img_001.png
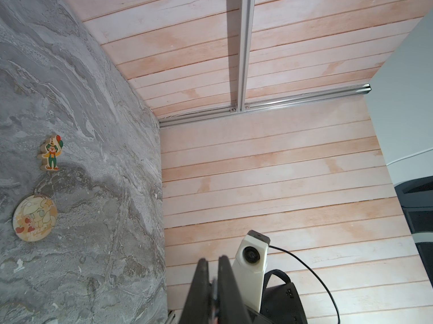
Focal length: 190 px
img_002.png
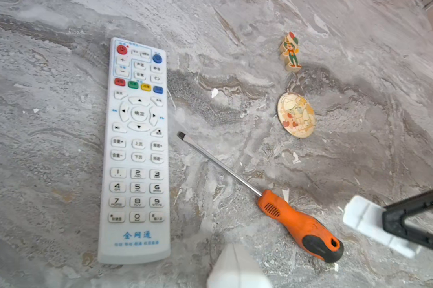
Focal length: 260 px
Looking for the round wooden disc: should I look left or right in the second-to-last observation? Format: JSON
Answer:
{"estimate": "left"}
